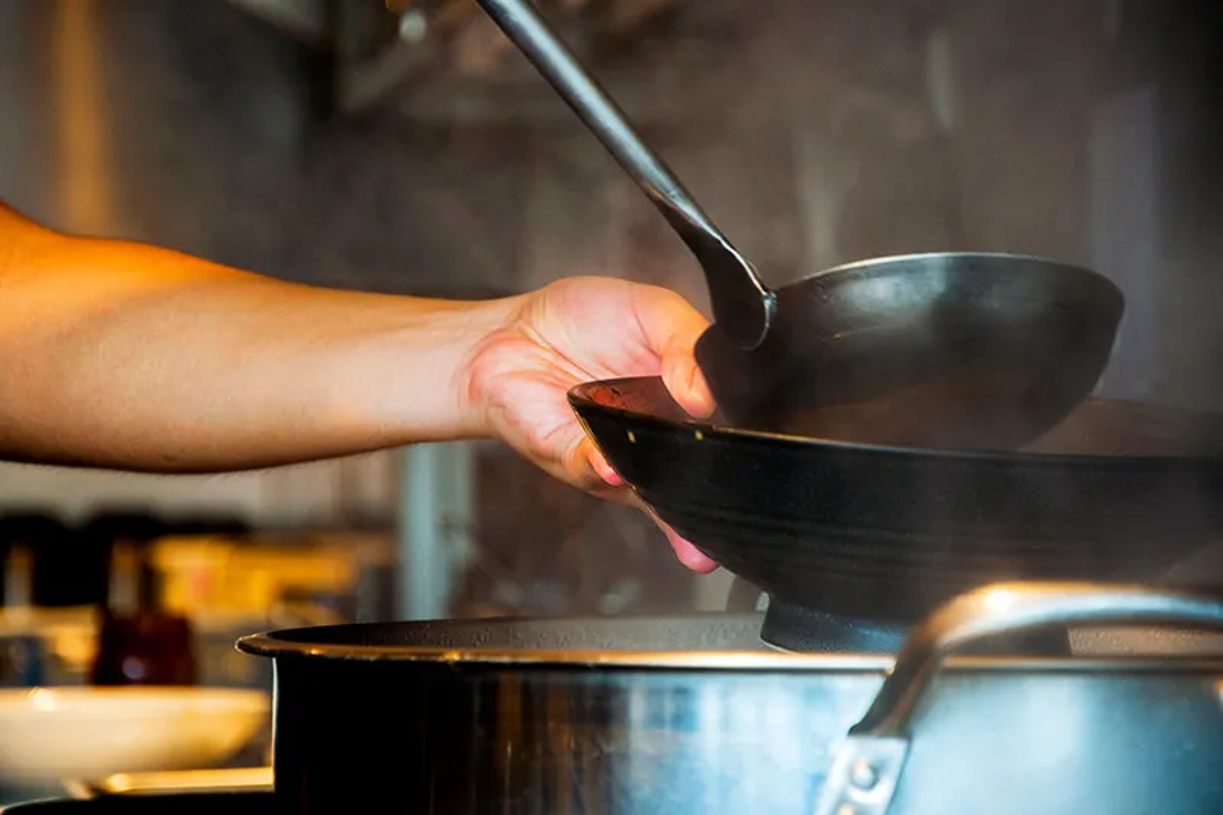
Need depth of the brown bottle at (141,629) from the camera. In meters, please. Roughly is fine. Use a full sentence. Along the camera's viewing axis, the brown bottle at (141,629) is 2.6 m out.
